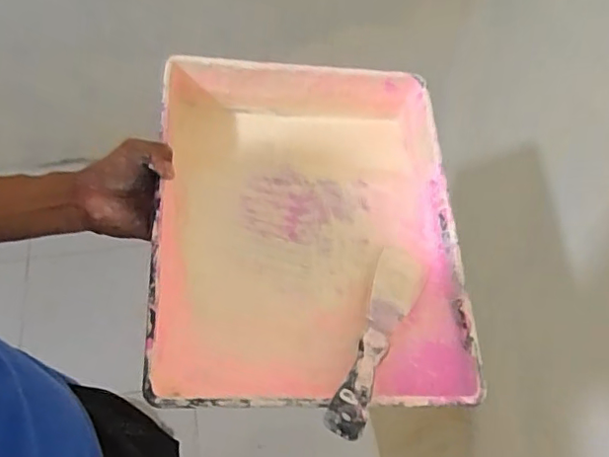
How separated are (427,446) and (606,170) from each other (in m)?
0.824

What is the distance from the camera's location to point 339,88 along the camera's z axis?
1.992ft

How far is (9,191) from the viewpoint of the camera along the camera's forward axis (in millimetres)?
459

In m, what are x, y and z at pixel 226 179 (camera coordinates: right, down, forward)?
(-0.080, -0.051, 0.571)

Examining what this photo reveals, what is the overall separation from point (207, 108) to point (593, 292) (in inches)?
26.36

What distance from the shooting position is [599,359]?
882mm

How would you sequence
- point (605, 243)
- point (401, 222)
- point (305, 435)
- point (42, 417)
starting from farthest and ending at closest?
point (305, 435) → point (605, 243) → point (401, 222) → point (42, 417)

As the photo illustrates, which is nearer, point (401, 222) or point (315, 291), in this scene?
point (315, 291)

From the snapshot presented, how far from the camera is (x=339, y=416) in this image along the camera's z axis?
40.7cm

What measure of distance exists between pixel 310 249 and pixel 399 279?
90mm

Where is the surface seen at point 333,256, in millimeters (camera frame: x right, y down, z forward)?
(28, 27, 545)

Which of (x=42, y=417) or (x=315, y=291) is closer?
(x=42, y=417)

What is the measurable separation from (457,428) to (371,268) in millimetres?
985

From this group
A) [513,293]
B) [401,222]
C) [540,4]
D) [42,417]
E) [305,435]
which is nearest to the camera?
[42,417]

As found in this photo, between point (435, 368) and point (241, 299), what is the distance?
0.612ft

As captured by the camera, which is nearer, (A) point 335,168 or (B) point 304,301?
(B) point 304,301

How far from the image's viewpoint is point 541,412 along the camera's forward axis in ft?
3.317

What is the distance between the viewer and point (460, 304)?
1.667 ft

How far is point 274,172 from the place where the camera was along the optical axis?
59.3cm

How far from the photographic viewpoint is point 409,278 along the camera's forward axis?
535 mm

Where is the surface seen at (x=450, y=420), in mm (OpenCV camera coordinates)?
(360, 474, 1375)

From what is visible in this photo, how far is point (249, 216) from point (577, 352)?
2.204 ft

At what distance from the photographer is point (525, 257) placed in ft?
3.377
